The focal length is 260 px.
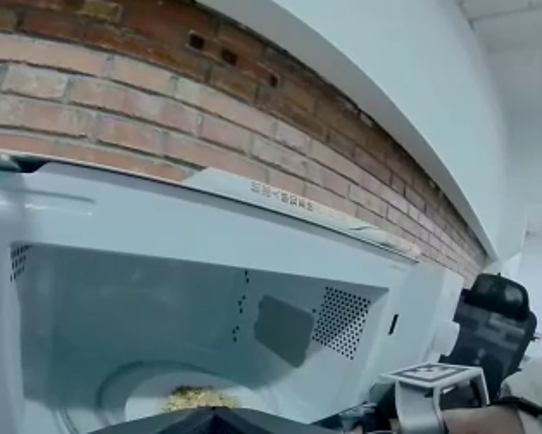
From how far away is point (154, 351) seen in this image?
31.7cm

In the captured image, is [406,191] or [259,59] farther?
[406,191]

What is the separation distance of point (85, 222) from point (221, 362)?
1.189 ft

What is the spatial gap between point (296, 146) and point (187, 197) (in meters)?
0.589

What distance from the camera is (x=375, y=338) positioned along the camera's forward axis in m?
0.243

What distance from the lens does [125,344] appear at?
29.8cm

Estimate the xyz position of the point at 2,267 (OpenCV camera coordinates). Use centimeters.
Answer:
(-10.0, 1.3, 6.5)

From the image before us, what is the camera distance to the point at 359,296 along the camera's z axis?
26.5 centimetres

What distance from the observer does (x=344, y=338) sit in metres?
0.265

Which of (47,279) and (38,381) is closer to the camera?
(38,381)

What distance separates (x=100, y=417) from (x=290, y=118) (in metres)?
0.688

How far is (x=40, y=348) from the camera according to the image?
202mm

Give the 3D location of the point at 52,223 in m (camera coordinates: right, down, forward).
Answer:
(-0.081, -0.001, 0.078)

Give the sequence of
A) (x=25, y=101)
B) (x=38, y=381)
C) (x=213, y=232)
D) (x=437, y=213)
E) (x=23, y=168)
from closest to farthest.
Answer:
1. (x=23, y=168)
2. (x=213, y=232)
3. (x=38, y=381)
4. (x=25, y=101)
5. (x=437, y=213)

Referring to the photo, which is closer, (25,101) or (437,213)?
(25,101)

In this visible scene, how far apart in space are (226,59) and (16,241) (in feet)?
1.937

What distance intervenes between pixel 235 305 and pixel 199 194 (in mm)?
346

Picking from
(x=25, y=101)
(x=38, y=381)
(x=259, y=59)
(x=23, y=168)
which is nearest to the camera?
(x=23, y=168)

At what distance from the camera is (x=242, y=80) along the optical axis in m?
0.571

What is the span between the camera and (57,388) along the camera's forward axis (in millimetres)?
174

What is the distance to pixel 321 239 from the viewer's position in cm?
17.4

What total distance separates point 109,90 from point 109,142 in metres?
0.096

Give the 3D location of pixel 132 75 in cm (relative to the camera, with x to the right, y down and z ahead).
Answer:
(-23.6, -27.2, 42.3)
